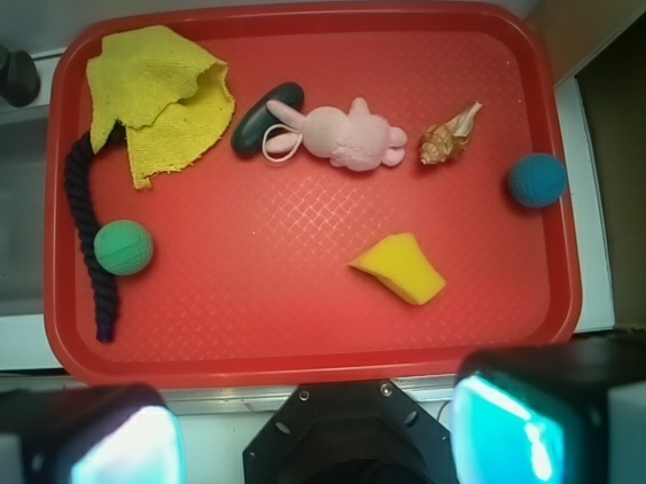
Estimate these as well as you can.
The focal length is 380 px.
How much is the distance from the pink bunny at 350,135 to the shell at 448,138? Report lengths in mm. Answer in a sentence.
Going straight from the pink bunny at 350,135 to the shell at 448,138 covers 70 mm.
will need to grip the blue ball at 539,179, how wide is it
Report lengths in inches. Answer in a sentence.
A gripper closing on the blue ball at 539,179 needs an opening of about 1.6 in.
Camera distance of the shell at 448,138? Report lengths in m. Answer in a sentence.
The depth of the shell at 448,138 is 0.265 m.
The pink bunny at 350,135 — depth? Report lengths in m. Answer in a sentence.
The depth of the pink bunny at 350,135 is 0.263 m.
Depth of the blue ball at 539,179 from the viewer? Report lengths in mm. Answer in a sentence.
The depth of the blue ball at 539,179 is 263 mm.
